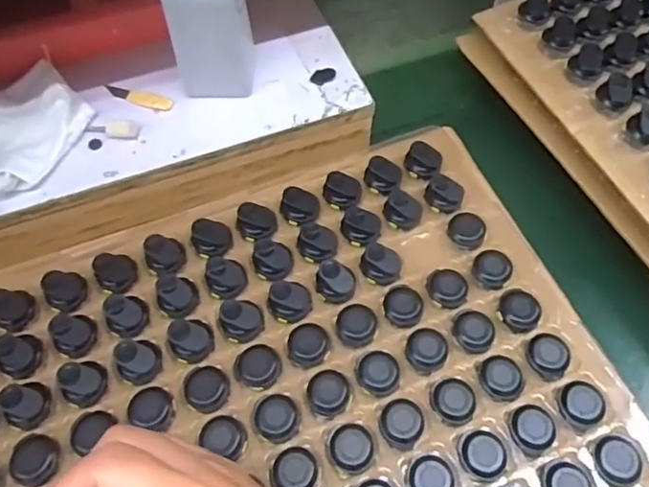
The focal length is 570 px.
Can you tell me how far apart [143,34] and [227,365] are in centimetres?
27.7

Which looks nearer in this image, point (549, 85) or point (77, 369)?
point (77, 369)

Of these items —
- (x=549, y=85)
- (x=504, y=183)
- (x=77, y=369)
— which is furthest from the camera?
(x=504, y=183)

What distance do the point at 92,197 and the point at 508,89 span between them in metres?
0.361

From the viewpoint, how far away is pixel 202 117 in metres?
0.433

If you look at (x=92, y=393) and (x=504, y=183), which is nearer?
(x=92, y=393)

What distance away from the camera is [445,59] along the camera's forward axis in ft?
1.763

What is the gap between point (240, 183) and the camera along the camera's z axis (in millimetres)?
452

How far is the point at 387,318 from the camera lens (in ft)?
1.360

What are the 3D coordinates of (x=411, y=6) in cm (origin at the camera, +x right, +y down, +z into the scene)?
(9.7, -26.6, 61.7)

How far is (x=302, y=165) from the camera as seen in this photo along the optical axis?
470mm

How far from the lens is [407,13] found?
60.9 centimetres

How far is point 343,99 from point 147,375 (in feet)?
0.822

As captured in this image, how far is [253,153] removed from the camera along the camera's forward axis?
43.5cm

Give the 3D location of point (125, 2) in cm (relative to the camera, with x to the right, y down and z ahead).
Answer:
(-16.5, -20.1, 46.0)

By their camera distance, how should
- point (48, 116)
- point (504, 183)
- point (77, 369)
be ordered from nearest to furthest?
1. point (77, 369)
2. point (48, 116)
3. point (504, 183)

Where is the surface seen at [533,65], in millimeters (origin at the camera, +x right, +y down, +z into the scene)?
(180, -154, 479)

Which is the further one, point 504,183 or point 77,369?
point 504,183

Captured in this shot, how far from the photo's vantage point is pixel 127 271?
16.80 inches

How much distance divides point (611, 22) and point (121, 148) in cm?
42.9

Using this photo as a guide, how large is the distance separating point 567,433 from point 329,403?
0.154m

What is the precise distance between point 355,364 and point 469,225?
5.61 inches

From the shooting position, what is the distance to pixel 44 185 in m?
0.406
